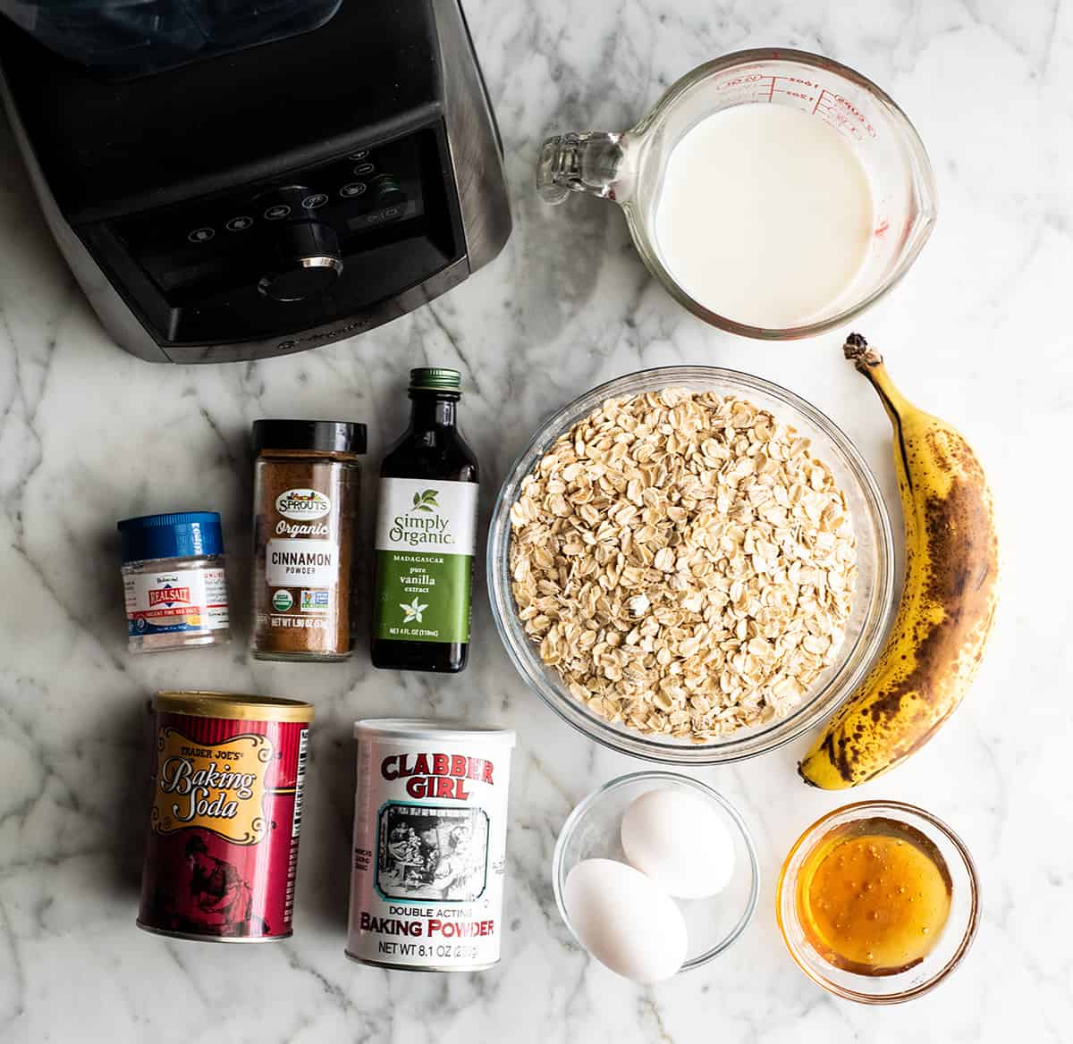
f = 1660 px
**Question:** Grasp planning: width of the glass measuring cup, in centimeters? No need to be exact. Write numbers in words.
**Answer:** Twelve centimetres

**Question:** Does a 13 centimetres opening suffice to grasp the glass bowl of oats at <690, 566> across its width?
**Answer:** No

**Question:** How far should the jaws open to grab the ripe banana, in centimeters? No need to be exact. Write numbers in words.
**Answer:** Four centimetres

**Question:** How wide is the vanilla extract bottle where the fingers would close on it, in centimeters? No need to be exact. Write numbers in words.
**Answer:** Four centimetres

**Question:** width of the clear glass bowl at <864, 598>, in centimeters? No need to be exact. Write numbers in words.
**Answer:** Eighteen centimetres

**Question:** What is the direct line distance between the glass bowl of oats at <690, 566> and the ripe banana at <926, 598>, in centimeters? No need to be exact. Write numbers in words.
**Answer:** Eleven centimetres

